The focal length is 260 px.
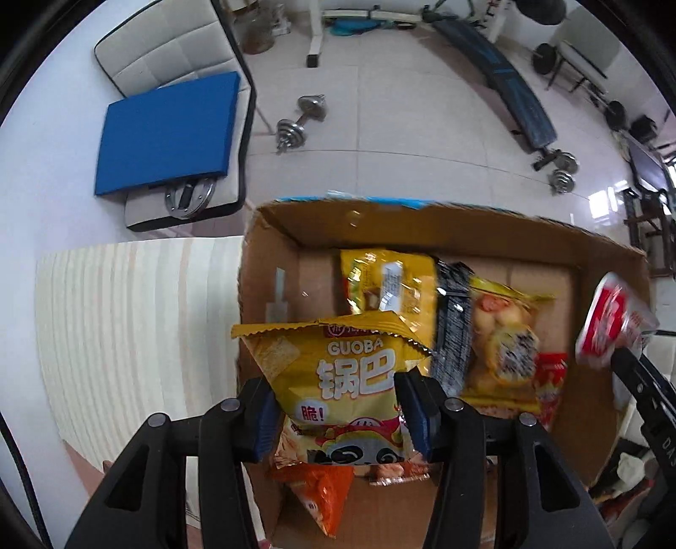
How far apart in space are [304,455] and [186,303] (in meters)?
0.213

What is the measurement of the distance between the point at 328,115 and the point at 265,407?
115.4cm

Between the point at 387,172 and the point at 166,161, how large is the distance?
76.2 cm

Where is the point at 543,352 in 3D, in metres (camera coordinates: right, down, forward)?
(0.223, 0.073, 0.213)

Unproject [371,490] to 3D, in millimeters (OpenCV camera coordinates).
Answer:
(32, 203, 198)

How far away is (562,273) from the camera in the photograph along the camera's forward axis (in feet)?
0.692

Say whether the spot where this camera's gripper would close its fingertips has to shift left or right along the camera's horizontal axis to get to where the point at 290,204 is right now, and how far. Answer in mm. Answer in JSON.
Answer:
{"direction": "left", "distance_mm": 24}

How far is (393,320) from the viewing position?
0.105 meters

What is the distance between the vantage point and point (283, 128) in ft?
2.816

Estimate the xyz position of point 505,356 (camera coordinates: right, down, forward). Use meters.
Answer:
(0.138, 0.059, 0.178)

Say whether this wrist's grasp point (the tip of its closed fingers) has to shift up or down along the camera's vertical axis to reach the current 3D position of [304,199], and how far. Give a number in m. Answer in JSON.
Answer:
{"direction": "up", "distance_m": 0.076}

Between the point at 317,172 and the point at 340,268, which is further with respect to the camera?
the point at 317,172

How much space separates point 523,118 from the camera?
0.779 meters

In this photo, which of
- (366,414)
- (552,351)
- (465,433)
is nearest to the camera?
(465,433)

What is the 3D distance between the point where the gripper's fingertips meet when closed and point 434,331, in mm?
85

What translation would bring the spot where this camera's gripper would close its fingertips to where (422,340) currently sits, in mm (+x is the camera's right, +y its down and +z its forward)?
(60, 4, 45)

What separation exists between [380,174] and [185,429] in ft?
3.284

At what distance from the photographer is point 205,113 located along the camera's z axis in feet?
1.487

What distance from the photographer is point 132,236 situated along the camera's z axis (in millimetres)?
612

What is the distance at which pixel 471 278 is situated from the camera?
198mm

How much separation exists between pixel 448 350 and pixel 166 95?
78.3 centimetres

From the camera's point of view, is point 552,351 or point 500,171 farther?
point 500,171

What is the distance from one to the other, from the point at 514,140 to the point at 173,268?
1.388 meters

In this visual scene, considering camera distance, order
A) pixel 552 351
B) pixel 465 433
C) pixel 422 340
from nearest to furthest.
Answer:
pixel 465 433, pixel 422 340, pixel 552 351

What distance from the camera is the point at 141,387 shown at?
0.244 meters

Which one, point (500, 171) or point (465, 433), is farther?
point (500, 171)

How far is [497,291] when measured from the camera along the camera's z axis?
199 mm
